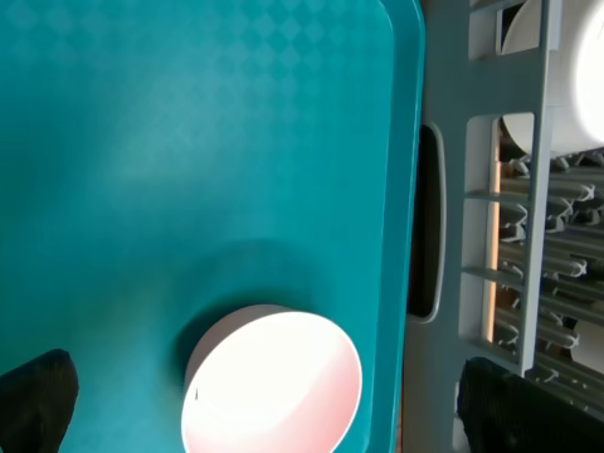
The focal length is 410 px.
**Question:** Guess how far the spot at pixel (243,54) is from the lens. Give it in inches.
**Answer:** That's 9.8 inches.

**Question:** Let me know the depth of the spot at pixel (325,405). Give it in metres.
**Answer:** Around 0.291 metres.

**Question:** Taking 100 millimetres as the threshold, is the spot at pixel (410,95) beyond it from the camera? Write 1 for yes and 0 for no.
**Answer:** 1

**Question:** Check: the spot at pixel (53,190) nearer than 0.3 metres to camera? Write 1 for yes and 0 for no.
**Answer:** 1

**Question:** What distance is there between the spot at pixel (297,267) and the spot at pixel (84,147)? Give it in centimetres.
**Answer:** About 15.7 centimetres, straight-line.

